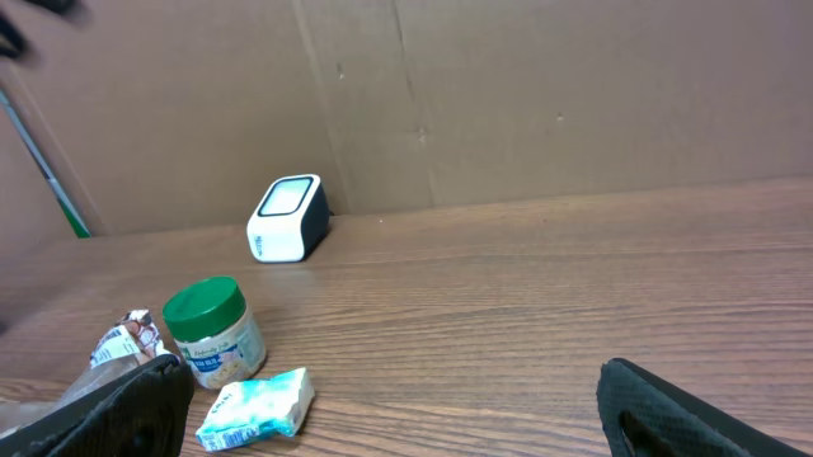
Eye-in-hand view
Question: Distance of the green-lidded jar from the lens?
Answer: approximately 344 mm

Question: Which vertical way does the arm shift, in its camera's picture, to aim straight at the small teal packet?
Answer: down

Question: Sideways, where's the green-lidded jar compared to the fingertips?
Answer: 163 mm left

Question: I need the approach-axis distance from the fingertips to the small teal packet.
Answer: approximately 147 mm

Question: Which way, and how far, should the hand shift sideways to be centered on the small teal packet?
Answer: 108 mm left

